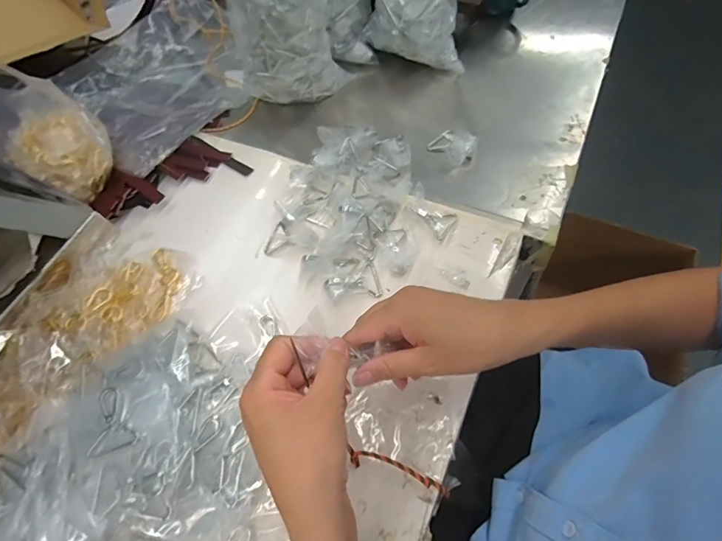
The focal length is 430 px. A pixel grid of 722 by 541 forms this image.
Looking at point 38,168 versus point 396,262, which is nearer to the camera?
point 396,262

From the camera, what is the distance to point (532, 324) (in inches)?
13.42

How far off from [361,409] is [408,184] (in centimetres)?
27.8

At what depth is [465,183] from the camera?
0.568 metres

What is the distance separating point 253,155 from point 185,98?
0.575ft

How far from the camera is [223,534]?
0.383 m

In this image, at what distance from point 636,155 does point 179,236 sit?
162.3 cm

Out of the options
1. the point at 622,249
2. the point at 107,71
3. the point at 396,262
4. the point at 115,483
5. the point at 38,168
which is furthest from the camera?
the point at 622,249

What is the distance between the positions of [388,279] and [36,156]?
457 mm

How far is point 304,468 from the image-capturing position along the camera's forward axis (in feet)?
0.968

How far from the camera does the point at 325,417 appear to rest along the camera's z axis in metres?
0.315

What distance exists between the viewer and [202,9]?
783 millimetres

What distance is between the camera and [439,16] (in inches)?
24.53

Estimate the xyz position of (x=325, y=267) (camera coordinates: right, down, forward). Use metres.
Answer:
(-0.040, -0.003, 0.500)

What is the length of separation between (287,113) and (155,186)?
0.220 m

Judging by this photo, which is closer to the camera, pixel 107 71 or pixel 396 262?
pixel 396 262

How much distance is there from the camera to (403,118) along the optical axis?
80.6 centimetres

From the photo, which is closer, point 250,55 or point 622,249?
point 250,55

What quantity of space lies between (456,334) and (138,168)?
1.581ft

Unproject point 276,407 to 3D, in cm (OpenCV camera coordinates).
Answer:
(-6.0, 9.9, 31.4)

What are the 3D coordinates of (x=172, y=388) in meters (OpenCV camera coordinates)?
(-0.184, 0.117, 0.436)

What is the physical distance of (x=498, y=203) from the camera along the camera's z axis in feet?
1.770

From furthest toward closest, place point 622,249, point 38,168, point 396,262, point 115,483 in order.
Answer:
point 622,249 > point 38,168 > point 396,262 > point 115,483
